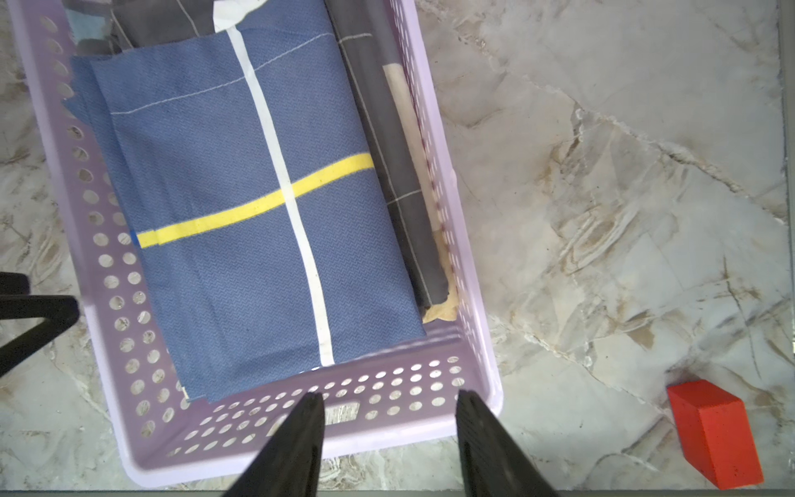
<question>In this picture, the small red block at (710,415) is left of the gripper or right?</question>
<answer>Right.</answer>
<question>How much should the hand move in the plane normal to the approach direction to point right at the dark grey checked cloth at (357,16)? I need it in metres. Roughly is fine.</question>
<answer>0.02 metres to the left; 0.13 metres up.</answer>
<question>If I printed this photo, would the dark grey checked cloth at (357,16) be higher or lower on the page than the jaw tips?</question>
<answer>Higher.</answer>
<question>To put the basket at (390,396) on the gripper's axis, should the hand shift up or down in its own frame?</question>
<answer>Down.</answer>
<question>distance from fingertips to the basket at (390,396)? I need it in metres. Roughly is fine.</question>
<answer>Approximately 0.09 metres.</answer>
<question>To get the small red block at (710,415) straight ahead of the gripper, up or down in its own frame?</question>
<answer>Down.</answer>
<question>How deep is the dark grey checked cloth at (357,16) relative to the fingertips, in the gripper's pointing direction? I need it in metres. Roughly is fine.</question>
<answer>Approximately 0.14 metres.</answer>
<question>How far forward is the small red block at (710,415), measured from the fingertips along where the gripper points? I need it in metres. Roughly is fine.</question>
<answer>Approximately 0.07 metres.</answer>
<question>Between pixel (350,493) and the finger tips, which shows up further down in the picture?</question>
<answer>Pixel (350,493).</answer>
